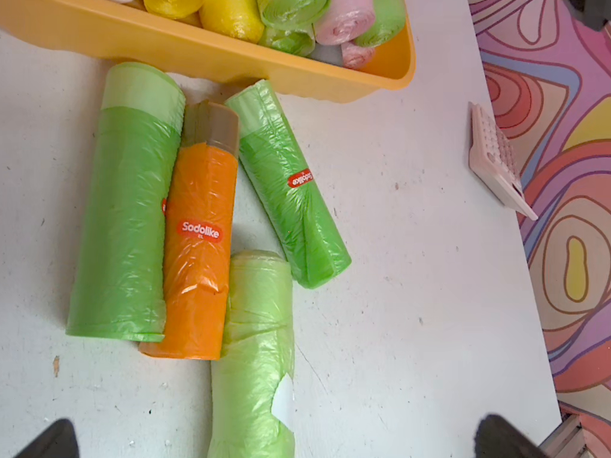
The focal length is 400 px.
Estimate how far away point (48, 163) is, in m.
0.23
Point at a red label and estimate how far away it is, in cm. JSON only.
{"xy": [304, 178], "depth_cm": 29.4}
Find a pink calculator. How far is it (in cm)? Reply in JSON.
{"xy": [497, 161], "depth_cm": 55.8}
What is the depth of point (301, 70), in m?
0.27
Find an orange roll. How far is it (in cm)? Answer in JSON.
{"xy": [198, 235], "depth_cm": 23.2}
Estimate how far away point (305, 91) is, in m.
0.34
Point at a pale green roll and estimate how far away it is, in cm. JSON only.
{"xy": [253, 409], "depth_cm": 22.6}
